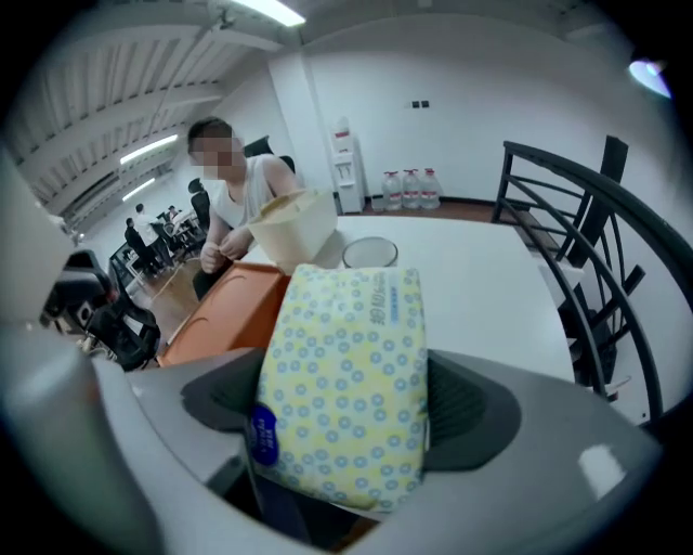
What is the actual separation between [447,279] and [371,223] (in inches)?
10.64

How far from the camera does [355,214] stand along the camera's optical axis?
85.65 inches

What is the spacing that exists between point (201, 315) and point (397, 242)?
42.6 centimetres

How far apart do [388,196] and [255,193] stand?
1.760m

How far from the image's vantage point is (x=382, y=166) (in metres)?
1.880

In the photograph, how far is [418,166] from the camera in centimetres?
173.8

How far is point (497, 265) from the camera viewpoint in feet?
0.855

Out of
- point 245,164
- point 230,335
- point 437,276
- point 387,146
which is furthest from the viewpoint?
point 387,146

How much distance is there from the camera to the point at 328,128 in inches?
64.15

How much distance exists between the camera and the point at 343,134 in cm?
157.9

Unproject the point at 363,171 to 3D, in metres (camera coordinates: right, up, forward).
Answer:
(0.233, 1.381, 2.004)

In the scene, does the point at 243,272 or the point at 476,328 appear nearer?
the point at 476,328

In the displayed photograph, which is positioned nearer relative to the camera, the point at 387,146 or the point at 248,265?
the point at 248,265

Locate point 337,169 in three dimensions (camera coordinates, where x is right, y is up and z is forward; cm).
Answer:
(-11.1, 130.8, 185.5)

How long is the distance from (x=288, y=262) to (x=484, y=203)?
2527mm

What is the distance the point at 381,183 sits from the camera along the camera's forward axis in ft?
6.649

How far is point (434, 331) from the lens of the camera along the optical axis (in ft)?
0.688
